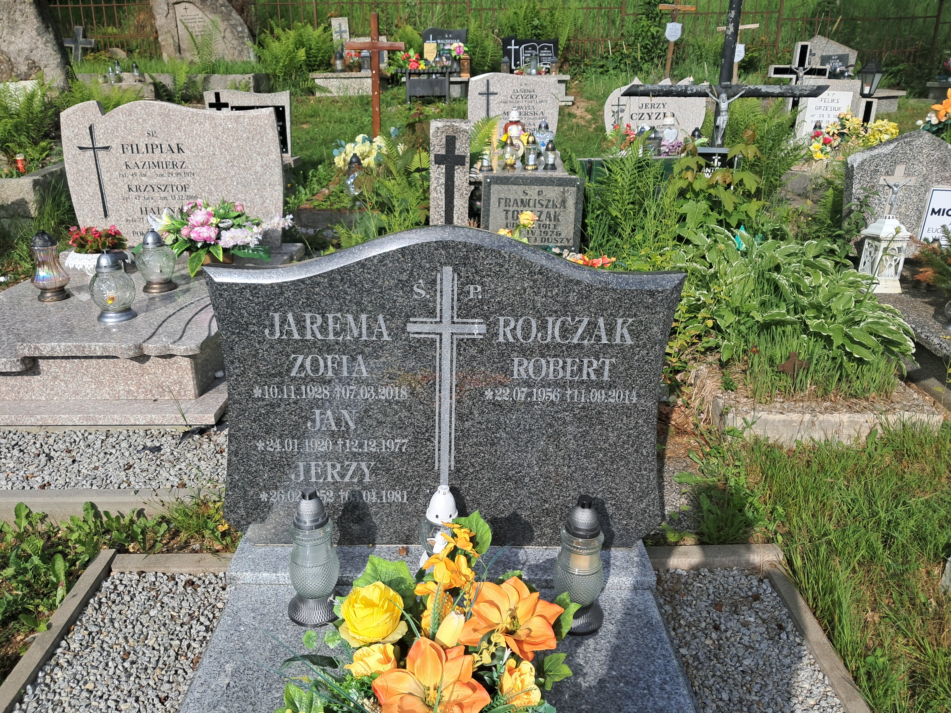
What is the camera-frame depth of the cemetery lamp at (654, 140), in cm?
600.0
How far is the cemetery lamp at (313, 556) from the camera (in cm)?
169.1
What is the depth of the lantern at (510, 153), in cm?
500.0
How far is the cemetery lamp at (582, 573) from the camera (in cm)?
148.0
